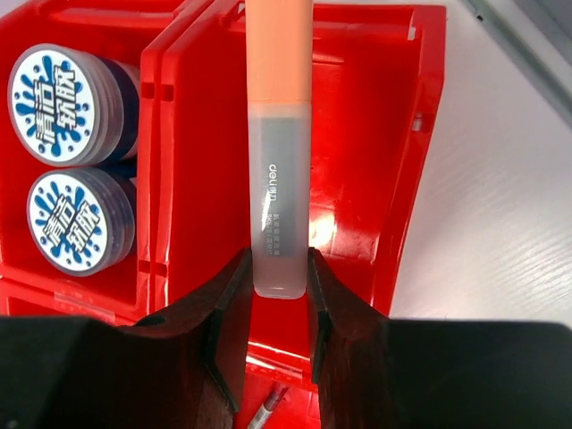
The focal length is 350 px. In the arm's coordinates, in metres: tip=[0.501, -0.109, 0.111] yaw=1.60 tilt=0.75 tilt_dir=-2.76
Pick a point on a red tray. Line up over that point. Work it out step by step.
Red tray: at (379, 126)
Spot straight below the gripper: (280, 256)
Offset right in the image ≈ 0.032 m
Offset up in the image ≈ 0.058 m
Image right, in the arm's axes = (cos(yaw), sin(yaw)) = (cos(1.60), sin(1.60)) = (-0.029, 1.000)
Image up, in the arm's axes = (-sin(yaw), cos(yaw)) = (-1.000, -0.029)
Move = offset right × image right + offset up × image up = 0.032 × (-0.029, 1.000) + 0.058 × (-1.000, -0.029) = (-0.059, 0.030) m
Goal = tip + move = (0.501, -0.109) + (-0.059, 0.030) = (0.442, -0.079) m
Length of the move = √((-0.059)² + 0.030²) = 0.066 m
Lined up already (within 0.02 m)? 0.066 ≥ 0.02, so no
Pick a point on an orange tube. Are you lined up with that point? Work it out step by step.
Orange tube: at (278, 107)
Spot straight below the gripper: (280, 256)
Offset right in the image ≈ 0.004 m
Offset up in the image ≈ 0.059 m
Image right, in the arm's axes = (cos(yaw), sin(yaw)) = (cos(1.60), sin(1.60)) = (-0.029, 1.000)
Image up, in the arm's axes = (-sin(yaw), cos(yaw)) = (-1.000, -0.029)
Move = offset right × image right + offset up × image up = 0.004 × (-0.029, 1.000) + 0.059 × (-1.000, -0.029) = (-0.059, 0.002) m
Goal = tip + move = (0.501, -0.109) + (-0.059, 0.002) = (0.442, -0.107) m
Length of the move = √((-0.059)² + 0.002²) = 0.059 m
Lined up (within 0.02 m)? 0.059 ≥ 0.02, so no
